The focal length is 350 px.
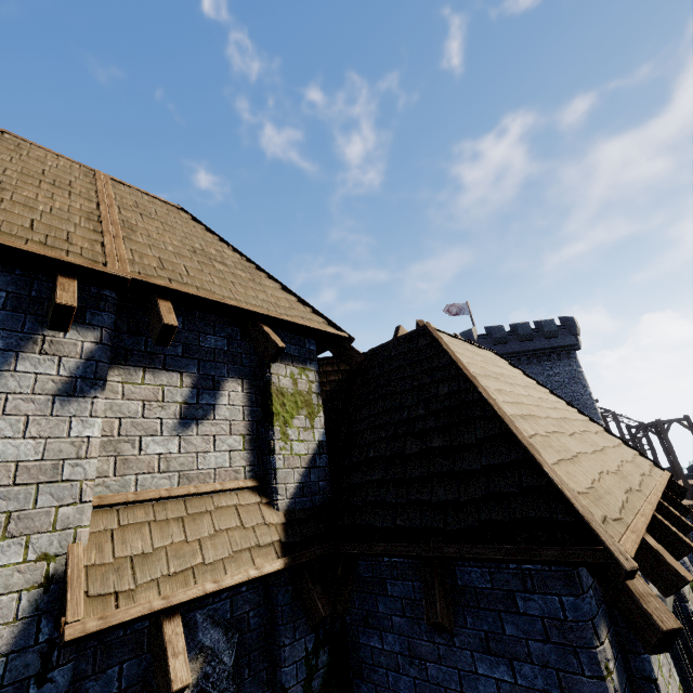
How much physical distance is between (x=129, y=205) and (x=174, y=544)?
16.1ft

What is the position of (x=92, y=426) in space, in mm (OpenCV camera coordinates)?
(-2372, 743, 3236)

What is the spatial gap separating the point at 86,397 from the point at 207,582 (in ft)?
6.73

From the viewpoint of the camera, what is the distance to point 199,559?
10.9 ft

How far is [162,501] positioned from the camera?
362 cm

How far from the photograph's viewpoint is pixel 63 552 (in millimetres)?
2811

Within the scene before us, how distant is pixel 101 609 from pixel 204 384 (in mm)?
2296

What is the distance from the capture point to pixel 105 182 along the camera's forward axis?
562 centimetres

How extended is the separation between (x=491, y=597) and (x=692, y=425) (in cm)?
4405

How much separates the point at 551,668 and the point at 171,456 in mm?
4137

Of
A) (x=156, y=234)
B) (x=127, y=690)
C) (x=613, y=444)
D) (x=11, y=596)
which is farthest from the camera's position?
(x=613, y=444)

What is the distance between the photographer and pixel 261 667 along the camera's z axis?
12.3ft

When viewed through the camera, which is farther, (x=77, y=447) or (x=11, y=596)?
(x=77, y=447)

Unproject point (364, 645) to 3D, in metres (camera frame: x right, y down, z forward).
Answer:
(0.22, 3.77, 4.36)

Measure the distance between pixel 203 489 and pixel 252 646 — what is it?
1755 millimetres

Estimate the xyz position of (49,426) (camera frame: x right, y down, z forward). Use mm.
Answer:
(-2587, 693, 3016)

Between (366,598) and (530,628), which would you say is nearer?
(530,628)

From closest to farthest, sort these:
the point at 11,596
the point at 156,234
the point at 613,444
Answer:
the point at 11,596
the point at 156,234
the point at 613,444

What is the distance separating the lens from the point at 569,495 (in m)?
2.88

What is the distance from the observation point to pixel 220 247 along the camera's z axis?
614cm

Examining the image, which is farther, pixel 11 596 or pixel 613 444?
pixel 613 444

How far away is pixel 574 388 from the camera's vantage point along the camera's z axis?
32.2 meters

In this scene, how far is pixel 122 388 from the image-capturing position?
12.2ft
